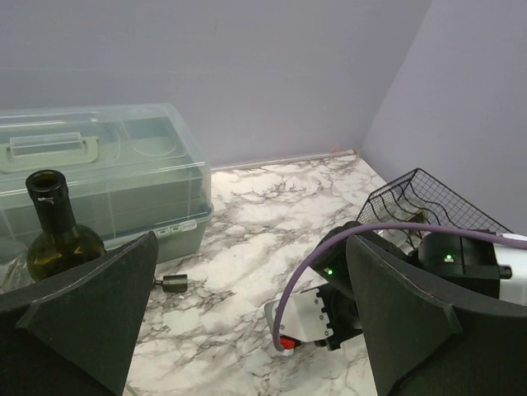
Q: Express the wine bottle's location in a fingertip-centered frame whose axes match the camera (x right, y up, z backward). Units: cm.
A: (-19.1, -2.2, -16.8)
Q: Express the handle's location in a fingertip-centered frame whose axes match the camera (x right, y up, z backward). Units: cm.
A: (-29.8, 8.1, -25.6)
